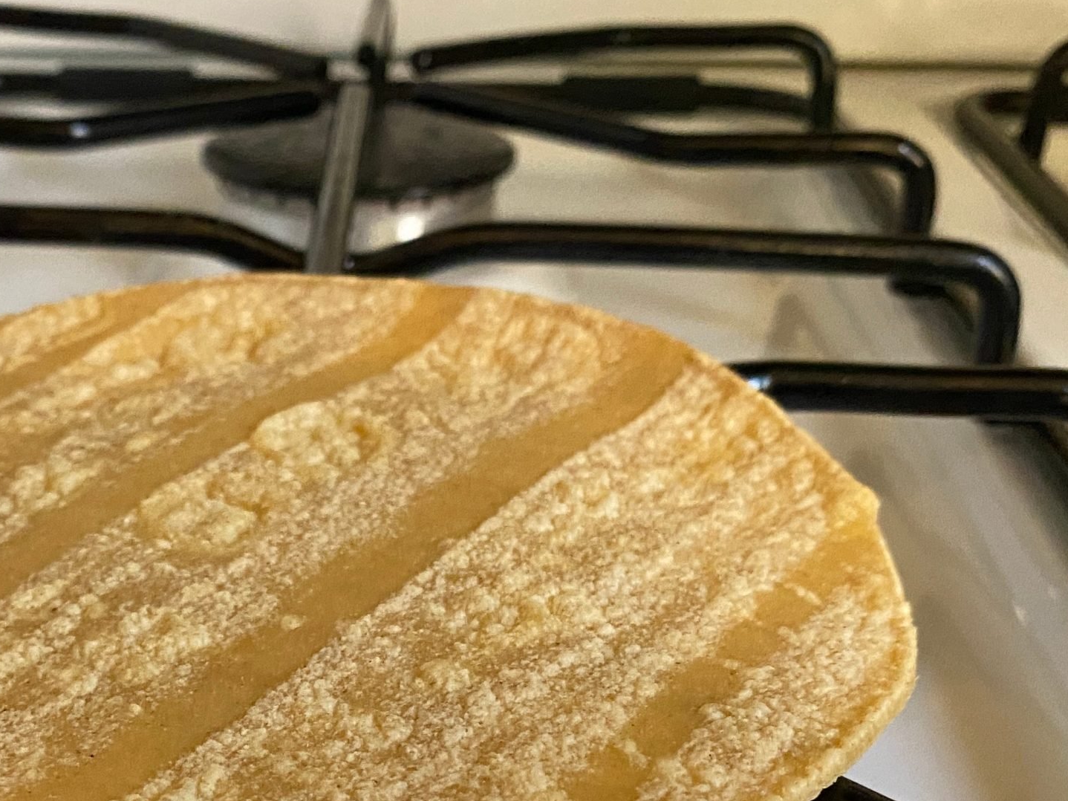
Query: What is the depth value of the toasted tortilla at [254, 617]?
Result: 24 centimeters.
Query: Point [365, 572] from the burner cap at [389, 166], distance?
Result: 17 centimeters.
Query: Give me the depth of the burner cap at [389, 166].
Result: 40 centimeters.
